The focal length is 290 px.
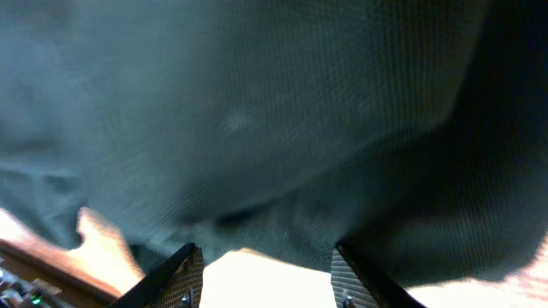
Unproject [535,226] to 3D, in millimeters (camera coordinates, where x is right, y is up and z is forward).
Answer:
(84, -23, 96)

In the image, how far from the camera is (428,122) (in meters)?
0.089

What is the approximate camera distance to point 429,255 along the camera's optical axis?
0.367 ft

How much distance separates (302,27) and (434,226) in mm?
82

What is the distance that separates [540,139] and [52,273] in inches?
18.80

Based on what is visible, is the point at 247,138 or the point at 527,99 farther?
the point at 247,138

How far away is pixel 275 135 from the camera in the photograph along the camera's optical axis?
0.103 m

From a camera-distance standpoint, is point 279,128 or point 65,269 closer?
point 279,128

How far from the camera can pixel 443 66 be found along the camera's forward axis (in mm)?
79

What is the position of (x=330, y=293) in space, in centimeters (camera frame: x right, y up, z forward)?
(3.3, -8.1, 17.1)

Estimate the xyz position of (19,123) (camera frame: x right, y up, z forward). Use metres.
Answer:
(-0.145, 0.017, 0.162)

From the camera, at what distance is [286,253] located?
0.131m

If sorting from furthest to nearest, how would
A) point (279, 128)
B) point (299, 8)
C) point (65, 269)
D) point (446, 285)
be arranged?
1. point (65, 269)
2. point (446, 285)
3. point (279, 128)
4. point (299, 8)

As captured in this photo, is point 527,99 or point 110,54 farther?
point 110,54

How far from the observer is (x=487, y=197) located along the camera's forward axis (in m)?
0.096

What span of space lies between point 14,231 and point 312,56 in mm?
463

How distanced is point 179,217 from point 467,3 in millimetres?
131

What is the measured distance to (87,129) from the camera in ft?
0.467

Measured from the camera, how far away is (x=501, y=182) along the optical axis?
0.303ft

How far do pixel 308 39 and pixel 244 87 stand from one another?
0.087 feet

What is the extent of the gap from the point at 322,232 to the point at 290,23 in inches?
3.13

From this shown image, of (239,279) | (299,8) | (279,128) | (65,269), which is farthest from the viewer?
(65,269)

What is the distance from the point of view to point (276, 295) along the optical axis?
0.642ft
